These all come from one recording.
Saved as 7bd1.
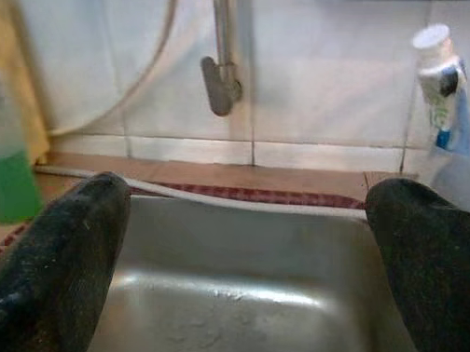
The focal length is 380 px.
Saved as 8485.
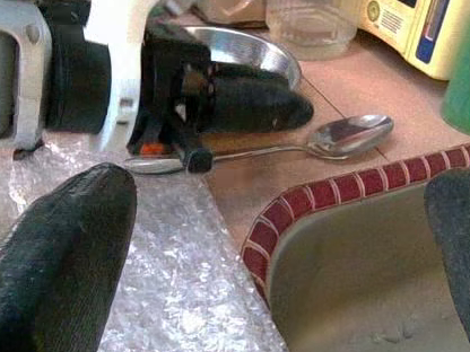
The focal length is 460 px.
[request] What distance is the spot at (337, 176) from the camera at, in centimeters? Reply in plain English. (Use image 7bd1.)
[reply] Approximately 49.2 centimeters.
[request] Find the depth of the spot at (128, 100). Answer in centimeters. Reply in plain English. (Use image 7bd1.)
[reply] I'd estimate 51.9 centimeters.
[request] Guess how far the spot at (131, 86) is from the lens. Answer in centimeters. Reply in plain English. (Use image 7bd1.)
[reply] 50.7 centimeters from the camera.
